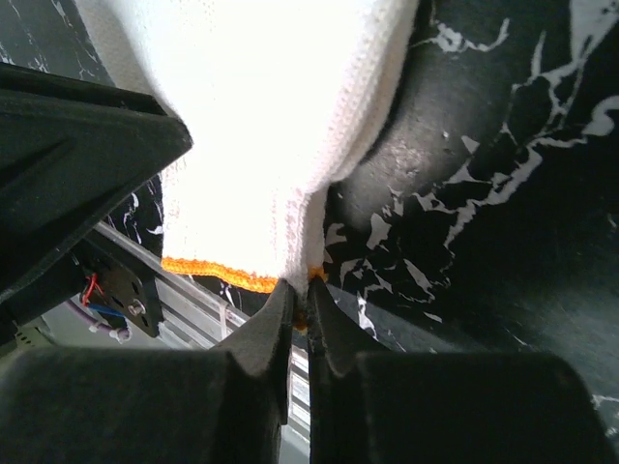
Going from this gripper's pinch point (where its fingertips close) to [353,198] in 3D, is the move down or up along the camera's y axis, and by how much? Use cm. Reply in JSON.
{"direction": "up", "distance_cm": 3.2}

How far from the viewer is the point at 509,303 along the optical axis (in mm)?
112

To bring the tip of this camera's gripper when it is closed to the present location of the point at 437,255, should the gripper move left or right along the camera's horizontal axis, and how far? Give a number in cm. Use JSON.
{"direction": "right", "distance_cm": 4.2}

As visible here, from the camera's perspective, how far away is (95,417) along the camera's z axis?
0.030 meters

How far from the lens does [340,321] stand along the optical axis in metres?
0.096

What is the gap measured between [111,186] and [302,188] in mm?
65

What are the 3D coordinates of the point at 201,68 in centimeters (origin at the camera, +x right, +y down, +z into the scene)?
(-3.4, -5.2, 11.7)

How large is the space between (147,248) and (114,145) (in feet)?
0.440

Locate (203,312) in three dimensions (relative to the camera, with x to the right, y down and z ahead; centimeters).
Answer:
(-6.8, 4.9, 24.0)

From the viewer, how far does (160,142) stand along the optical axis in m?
0.129

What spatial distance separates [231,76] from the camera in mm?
112

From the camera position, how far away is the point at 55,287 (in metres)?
0.278

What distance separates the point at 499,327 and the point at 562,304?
0.021m

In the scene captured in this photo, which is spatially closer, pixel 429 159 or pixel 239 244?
pixel 429 159

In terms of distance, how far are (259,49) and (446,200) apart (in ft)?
0.218

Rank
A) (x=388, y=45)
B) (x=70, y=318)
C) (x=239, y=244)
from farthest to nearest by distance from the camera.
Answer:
(x=70, y=318) > (x=239, y=244) > (x=388, y=45)

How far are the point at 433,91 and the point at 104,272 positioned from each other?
0.268m

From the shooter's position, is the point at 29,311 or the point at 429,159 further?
the point at 29,311

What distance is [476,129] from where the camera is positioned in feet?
0.310

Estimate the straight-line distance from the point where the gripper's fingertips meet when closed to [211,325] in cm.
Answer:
11.6

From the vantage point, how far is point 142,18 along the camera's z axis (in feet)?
0.404

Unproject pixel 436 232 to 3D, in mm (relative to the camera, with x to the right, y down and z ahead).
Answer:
(38, -1, 115)

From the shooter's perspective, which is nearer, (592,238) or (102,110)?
(592,238)

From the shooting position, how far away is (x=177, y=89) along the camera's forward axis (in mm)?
127

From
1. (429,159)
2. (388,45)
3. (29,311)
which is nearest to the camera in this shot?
(388,45)

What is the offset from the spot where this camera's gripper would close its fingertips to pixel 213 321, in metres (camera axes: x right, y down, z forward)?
(-0.058, 0.034, 0.088)
